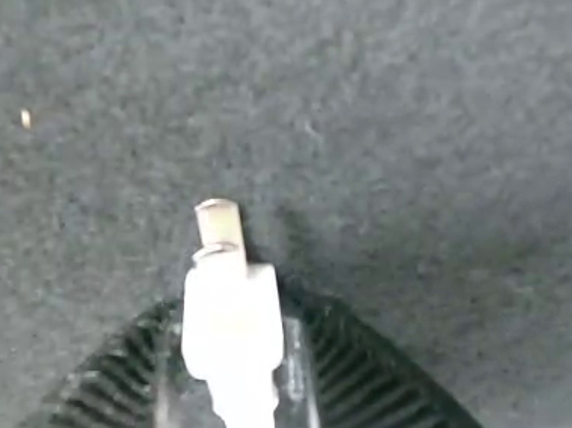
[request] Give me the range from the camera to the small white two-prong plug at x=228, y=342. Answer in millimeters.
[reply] 116 mm
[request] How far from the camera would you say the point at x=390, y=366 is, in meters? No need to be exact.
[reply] 0.11 m
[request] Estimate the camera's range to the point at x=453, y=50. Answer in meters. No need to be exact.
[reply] 0.11 m
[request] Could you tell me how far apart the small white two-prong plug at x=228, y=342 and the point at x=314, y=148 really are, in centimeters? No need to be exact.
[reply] 4 cm
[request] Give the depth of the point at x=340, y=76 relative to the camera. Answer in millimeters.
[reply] 117 mm
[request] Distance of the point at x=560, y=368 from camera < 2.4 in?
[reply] Nope
